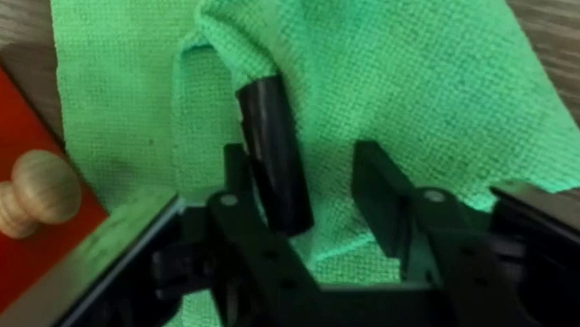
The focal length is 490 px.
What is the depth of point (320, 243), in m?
0.171
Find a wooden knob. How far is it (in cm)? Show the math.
Position in the image: (46, 189)
Edge pixels: (12, 168), (56, 224)
Apparent size = sqrt((56 - 12)^2 + (224 - 168)^2) = 71 px
Physical size ≈ 2.1 cm
Distance = focal length * physical size / apparent size = 490 * 2.1 / 71 = 14.5 cm
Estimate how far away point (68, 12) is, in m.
0.180
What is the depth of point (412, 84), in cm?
15.1
